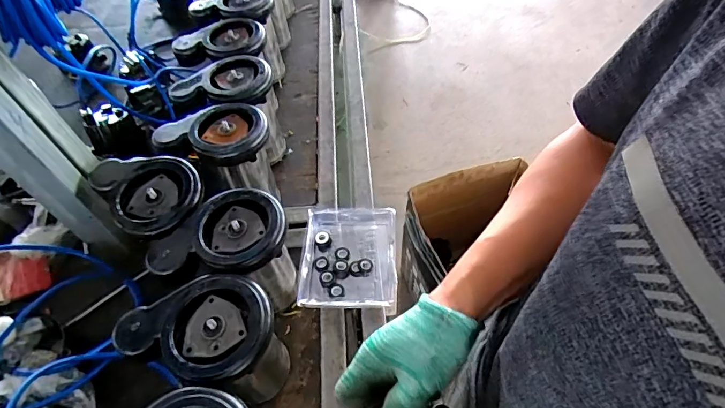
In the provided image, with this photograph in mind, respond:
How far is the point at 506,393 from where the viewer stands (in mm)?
303

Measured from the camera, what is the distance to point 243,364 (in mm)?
436

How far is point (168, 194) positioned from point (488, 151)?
1524mm

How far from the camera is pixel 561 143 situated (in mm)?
416

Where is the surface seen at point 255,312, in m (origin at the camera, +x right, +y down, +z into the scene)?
(-0.117, 0.119, 0.462)

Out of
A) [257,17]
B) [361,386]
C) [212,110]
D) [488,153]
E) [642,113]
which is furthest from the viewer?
[488,153]

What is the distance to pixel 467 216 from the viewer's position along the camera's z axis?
1.34 meters

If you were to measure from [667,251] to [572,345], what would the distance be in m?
0.08

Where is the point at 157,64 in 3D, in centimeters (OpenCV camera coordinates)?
(-44.3, -30.1, 91.1)

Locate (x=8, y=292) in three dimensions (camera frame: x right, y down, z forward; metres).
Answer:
(-0.548, 0.136, 0.654)

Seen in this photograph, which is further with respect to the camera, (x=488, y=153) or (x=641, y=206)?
(x=488, y=153)

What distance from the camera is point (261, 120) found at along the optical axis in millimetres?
644

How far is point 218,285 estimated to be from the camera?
48.0 centimetres

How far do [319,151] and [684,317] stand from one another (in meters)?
0.71

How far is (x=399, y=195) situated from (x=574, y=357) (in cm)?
143.3

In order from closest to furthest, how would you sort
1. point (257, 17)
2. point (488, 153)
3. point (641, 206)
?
point (641, 206), point (257, 17), point (488, 153)

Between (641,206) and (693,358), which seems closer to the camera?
(693,358)

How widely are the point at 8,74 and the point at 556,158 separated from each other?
607mm

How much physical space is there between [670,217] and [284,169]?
0.68 metres

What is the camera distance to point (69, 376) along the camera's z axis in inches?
22.21

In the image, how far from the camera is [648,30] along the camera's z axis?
0.30 m

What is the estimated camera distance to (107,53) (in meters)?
1.00

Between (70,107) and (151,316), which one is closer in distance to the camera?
(151,316)
